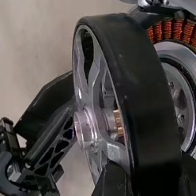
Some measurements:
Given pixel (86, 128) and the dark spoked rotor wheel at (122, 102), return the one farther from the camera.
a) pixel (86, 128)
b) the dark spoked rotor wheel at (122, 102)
a
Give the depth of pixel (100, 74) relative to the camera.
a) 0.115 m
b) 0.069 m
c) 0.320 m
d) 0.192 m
a
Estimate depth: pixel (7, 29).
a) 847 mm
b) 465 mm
b
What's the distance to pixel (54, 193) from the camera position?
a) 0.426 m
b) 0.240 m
b
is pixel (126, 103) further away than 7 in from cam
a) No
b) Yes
a
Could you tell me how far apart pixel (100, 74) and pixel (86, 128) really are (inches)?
0.9 in
